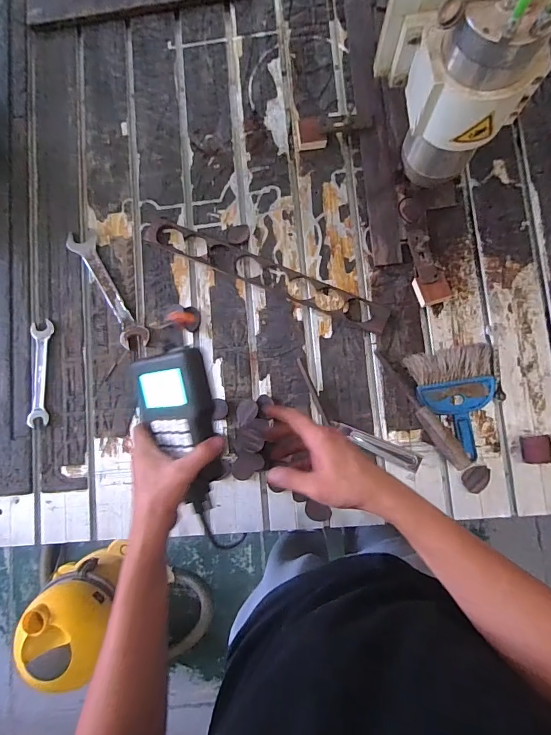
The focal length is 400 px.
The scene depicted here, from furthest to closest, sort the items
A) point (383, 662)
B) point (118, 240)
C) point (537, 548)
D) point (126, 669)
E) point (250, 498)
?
point (537, 548) → point (118, 240) → point (250, 498) → point (126, 669) → point (383, 662)

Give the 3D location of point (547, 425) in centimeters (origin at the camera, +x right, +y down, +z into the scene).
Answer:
(44.2, 9.7, 67.8)

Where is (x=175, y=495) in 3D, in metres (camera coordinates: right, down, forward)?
(-0.104, 0.133, 0.405)

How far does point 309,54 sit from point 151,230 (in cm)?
45.2

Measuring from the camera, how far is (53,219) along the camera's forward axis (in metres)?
0.769

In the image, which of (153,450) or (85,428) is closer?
(153,450)

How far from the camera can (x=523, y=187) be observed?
75.0cm

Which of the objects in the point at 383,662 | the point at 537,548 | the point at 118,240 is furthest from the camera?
the point at 537,548

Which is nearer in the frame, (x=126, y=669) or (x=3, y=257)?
(x=126, y=669)

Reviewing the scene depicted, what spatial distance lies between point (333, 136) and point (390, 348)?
15.87 inches

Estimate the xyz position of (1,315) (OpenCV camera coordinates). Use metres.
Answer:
(-0.513, -0.095, 0.740)

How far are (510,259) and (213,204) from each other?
0.535 metres

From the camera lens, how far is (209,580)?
1.352m

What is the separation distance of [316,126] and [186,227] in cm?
29.5

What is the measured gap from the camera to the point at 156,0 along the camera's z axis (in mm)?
840

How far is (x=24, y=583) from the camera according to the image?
136.3cm

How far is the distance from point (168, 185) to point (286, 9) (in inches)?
16.49

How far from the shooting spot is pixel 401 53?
536 millimetres

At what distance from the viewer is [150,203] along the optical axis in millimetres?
764

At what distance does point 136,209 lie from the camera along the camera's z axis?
76.6 centimetres

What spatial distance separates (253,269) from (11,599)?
149.8cm

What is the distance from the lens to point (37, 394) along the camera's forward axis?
70.9 cm

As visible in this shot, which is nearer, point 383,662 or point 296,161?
point 383,662
